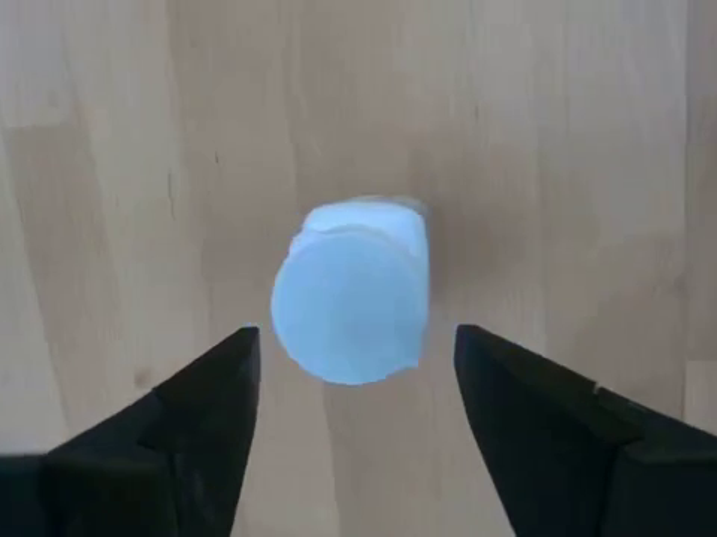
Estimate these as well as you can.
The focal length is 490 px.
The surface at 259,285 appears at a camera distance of 210mm.
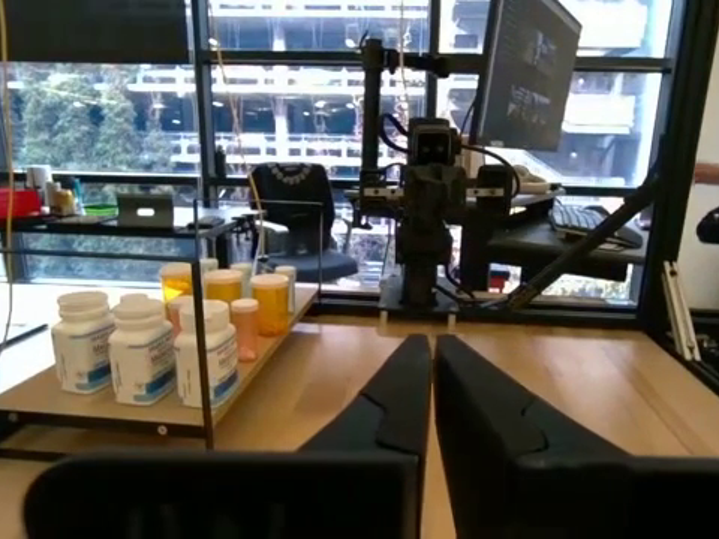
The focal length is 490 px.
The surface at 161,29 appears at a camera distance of 3272mm.
